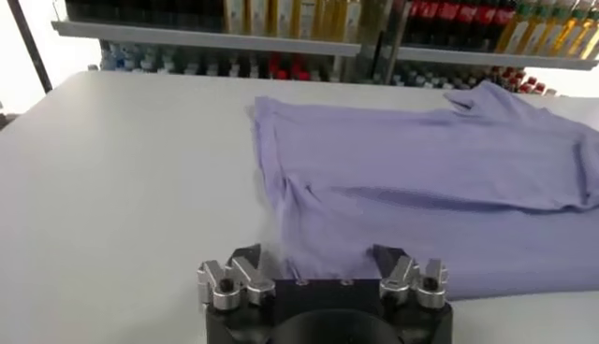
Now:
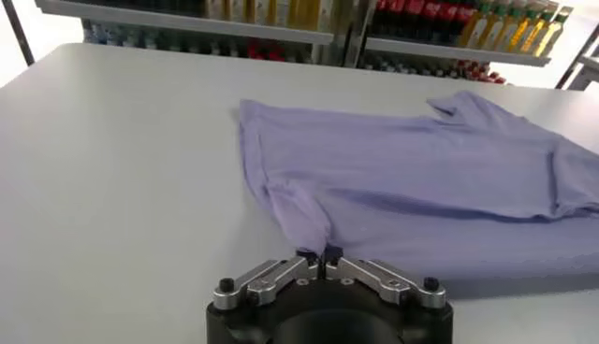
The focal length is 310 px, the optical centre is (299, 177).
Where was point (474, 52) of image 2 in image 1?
[513, 58]
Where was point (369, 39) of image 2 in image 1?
[400, 49]
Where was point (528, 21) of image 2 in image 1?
[574, 21]
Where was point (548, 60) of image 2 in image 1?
[596, 63]
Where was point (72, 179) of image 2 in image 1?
[75, 261]
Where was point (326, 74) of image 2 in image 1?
[369, 94]
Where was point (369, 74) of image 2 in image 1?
[417, 92]
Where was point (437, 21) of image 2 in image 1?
[473, 25]
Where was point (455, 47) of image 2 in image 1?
[492, 53]
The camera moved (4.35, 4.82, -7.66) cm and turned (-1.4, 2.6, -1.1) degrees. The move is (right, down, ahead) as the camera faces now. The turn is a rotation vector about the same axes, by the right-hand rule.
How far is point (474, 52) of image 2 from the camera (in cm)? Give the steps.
In image 1: (513, 58)
Lens distortion: small
Without the rotation = (513, 58) rotated by (1.4, -2.6, 1.1) degrees = (497, 57)
Parallax in x = 497 - 474 = 23 px
Pixels from centre = 497 - 299 = 198 px
Depth = (focal length * move right - pixels from centre * move ahead) / parallax = (310 * 4.35 - 198 * (-7.66)) / 23 = (1348.5 - (-1516.68)) / 23 = 2865.18 / 23 = 124.6 cm
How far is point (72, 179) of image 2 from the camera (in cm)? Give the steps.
In image 1: (75, 261)
Lens distortion: small
Without the rotation = (75, 261) rotated by (1.4, -2.6, 1.1) degrees = (53, 251)
Parallax in y = 251 - 179 = 72 px
Pixels from centre = 251 - 177 = 74 px
Depth = (focal length * move down - pixels from centre * move ahead) / parallax = (310 * 4.82 - 74 * (-7.66)) / 72 = (1494.2 - (-566.84)) / 72 = 2061.04 / 72 = 28.6 cm
